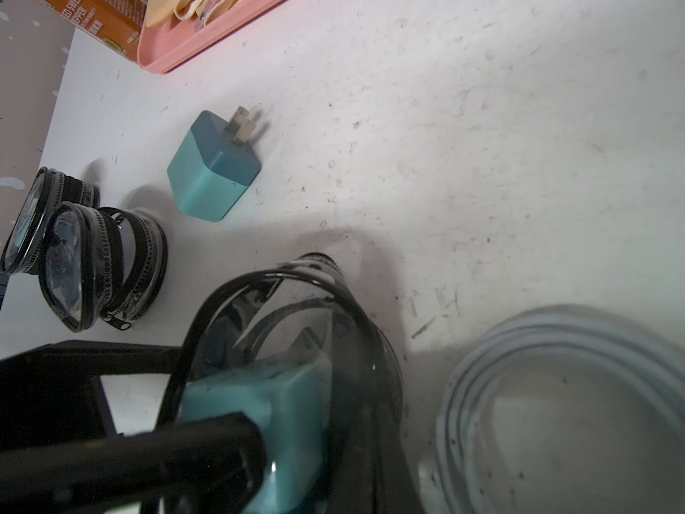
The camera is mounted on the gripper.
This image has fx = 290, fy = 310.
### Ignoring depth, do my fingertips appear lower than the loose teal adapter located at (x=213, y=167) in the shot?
Yes.

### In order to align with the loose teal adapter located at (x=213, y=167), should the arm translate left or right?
Left, I think.

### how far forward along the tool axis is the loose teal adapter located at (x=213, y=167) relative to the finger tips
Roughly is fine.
0.09 metres.

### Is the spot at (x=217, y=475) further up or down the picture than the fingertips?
The spot at (x=217, y=475) is further down in the picture.

